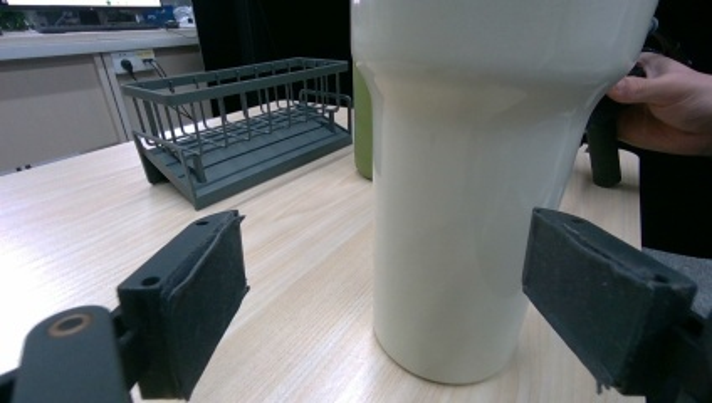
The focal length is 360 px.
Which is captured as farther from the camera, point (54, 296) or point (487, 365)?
point (54, 296)

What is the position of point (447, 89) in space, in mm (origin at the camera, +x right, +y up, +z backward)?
(27, 32, -105)

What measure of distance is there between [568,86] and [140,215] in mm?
340

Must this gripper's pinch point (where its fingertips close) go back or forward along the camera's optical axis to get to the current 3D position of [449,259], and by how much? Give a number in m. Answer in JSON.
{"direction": "forward", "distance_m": 0.024}

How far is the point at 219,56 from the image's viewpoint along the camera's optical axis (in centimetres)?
148.3

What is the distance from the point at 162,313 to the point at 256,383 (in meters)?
0.129

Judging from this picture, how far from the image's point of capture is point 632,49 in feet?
0.329

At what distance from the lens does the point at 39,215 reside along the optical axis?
0.329 m

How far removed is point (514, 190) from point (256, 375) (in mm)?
145

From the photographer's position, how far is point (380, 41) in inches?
4.28

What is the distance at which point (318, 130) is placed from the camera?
46.7 cm

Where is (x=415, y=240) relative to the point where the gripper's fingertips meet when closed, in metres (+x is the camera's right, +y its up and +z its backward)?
(0.013, -0.009, -0.027)

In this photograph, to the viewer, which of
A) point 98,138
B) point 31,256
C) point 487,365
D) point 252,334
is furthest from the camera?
point 98,138

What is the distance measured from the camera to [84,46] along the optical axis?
1335mm

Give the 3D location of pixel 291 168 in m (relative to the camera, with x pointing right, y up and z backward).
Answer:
(-0.070, 0.035, -0.406)

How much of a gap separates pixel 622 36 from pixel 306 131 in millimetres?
390

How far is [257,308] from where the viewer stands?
0.217 m

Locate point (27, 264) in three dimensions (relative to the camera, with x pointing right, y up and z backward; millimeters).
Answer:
(-236, -46, -261)

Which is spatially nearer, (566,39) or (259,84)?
(566,39)

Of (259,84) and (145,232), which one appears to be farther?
(259,84)

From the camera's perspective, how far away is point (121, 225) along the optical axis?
1.013 ft

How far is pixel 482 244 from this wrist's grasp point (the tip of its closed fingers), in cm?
4.1

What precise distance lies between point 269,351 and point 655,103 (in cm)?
33.3

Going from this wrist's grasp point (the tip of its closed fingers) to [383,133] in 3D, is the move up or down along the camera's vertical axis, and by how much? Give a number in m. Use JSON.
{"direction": "up", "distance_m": 0.032}

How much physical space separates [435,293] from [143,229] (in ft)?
0.856

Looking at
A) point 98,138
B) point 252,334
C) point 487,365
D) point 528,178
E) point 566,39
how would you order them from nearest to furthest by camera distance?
point 566,39, point 528,178, point 487,365, point 252,334, point 98,138

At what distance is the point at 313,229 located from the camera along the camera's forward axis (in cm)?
29.6
